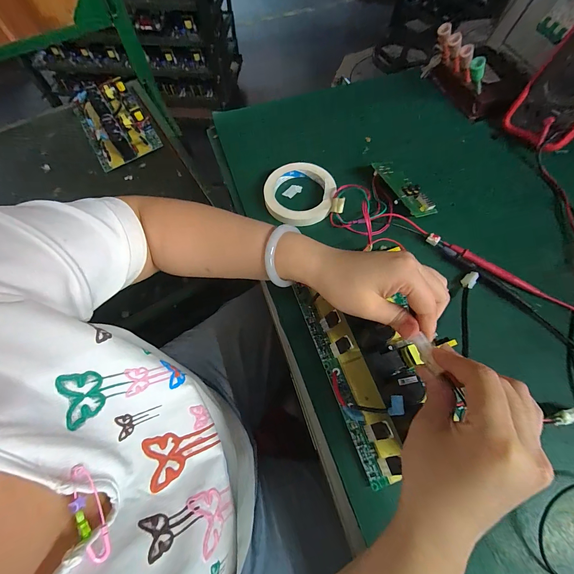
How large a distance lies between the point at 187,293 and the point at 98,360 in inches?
17.53

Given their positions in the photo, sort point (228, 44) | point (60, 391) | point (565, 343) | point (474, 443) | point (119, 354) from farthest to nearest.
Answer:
point (228, 44)
point (565, 343)
point (119, 354)
point (60, 391)
point (474, 443)

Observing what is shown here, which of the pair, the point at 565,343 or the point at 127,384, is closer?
the point at 127,384

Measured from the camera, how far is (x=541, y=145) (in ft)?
1.40

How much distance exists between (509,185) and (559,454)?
13.73 inches

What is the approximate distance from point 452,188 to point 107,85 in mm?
800

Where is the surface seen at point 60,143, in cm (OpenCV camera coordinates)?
(-52.2, -33.0, 67.1)

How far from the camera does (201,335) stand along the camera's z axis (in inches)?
22.18

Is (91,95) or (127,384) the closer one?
(127,384)

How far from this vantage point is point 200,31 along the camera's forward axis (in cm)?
121.2

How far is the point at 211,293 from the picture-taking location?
0.67m

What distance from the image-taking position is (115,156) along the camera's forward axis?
63.7 centimetres

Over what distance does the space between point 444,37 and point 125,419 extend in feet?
2.16

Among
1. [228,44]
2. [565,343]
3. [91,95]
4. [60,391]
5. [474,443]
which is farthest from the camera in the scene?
[228,44]

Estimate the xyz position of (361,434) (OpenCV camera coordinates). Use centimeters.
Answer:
(7.8, 15.4, 30.4)

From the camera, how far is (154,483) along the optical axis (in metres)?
0.24

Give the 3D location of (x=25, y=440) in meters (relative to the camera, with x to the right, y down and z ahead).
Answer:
(-0.153, 0.090, 0.171)

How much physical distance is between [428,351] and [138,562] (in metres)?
0.25

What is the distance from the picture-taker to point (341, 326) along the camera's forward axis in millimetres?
345

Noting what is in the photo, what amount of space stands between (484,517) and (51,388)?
0.29 meters

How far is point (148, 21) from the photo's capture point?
45.31 inches

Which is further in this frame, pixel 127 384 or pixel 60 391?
pixel 127 384

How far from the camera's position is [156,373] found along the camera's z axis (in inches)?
10.24
